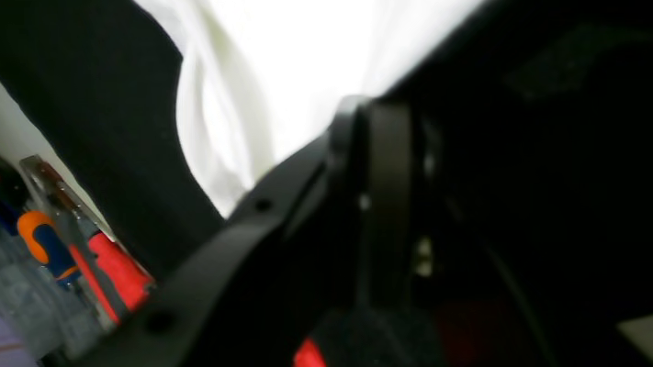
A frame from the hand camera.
### What's the z-distance of the spot at [14, 89] from the camera in centimetres? Number only.
35.9

### From where this photo was taken, how far away is the spot at [23, 94] in centimetres? Number only.
34.6

### Do you think the spot at [64, 161] or the spot at [22, 326] is closer to the camera?
spot at [64, 161]

